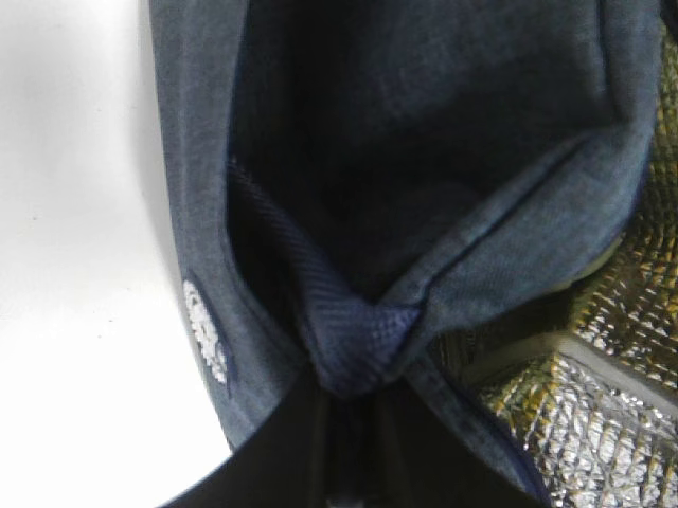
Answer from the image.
[request] From this vantage point, how far off is the point at x=152, y=245? I need it in centimetres. Leave out the unit.
[reply] 22.6
[request] i need the depth for the point at x=114, y=218
I need it in centimetres. Leave out the unit.
[reply] 22.2
[request] What's the z-distance of the point at x=58, y=96 from the camera? I need it in centimetres. Leave out the unit.
[reply] 21.7
[request] dist the point at x=122, y=209 to the point at x=114, y=218? I need it in centimetres. Leave out the unit.
[reply] 0.5
[request] From this vantage point, how far off is the point at x=84, y=103? I need it in centimetres. Leave out the unit.
[reply] 22.1
[request] How far is the point at x=53, y=370 from me, looking through this camera? I need it in centimetres. Leave out the unit.
[reply] 21.1
[request] Camera-to-point at x=96, y=409 range? I need it in centimetres. Leave out the unit.
[reply] 21.5
